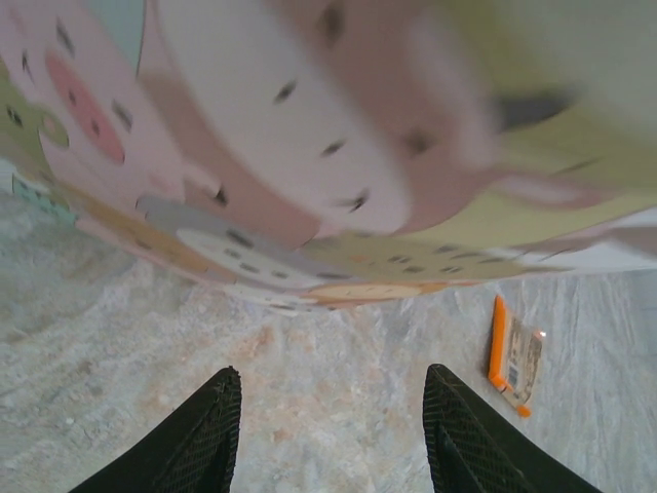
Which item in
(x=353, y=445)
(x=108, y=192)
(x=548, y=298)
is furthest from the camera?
(x=548, y=298)

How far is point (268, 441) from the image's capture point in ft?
0.823

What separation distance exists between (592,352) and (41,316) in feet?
1.992

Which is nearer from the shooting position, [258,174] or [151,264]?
[258,174]

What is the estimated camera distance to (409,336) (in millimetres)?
344

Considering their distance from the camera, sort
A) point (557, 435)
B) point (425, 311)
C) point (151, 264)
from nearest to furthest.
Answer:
point (151, 264) < point (425, 311) < point (557, 435)

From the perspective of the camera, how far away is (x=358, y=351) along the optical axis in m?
0.309

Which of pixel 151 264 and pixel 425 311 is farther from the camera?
pixel 425 311

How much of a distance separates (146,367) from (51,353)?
4.6 centimetres

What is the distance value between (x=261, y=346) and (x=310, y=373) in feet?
0.137

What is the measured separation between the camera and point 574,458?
1.450ft

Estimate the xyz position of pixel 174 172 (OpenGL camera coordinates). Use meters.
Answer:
(-0.035, 0.017, -0.091)

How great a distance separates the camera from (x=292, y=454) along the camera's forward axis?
10.14 inches

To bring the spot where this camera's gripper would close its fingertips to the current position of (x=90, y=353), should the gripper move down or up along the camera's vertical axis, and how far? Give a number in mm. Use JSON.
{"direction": "down", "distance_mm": 22}

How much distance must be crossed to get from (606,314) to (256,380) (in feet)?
1.844

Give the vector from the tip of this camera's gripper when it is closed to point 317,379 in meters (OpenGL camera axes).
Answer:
(-0.008, -0.059, -0.186)

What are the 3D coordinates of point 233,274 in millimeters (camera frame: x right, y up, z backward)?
(-37, -10, -159)

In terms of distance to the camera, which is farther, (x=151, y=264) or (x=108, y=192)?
(x=151, y=264)

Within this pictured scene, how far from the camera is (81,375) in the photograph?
20.4 centimetres

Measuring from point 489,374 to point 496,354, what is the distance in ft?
0.072

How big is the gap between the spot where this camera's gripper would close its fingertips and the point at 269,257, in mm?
42

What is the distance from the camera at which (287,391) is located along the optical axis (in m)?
0.267

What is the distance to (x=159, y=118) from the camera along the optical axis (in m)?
0.076

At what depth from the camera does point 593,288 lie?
1.923 feet

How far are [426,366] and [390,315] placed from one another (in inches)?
2.22

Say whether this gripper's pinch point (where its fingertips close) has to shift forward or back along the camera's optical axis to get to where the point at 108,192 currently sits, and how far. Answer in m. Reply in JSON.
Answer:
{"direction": "forward", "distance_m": 0.029}

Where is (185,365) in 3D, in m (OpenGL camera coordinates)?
(-0.083, -0.068, -0.234)
